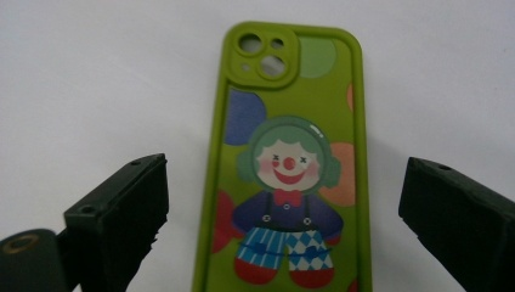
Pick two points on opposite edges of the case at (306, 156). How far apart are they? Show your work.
Actual size ≈ 7.8 cm
Edge pixels: (209, 156), (366, 156)
Size in the image = 366 − 209 = 157 px
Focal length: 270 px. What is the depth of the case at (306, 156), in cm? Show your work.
Distance from the camera = focal length × actual size ÷ size in the image = 270 × 7.8 ÷ 157 = 13.4 cm
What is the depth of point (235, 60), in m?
0.143
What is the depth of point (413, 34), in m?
0.157
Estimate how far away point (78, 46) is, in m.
0.155
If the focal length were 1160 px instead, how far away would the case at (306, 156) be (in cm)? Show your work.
Distance from the camera = focal length × actual size ÷ size in the image = 1160 × 7.8 ÷ 157 = 57.6 cm
